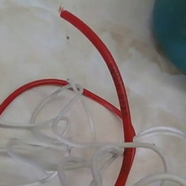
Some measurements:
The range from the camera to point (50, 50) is 19.2 centimetres.
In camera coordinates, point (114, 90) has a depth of 20.2 centimetres.
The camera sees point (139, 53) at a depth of 22.0 centimetres.
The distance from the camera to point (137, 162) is 19.2 centimetres.
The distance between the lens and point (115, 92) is 20.1 centimetres.
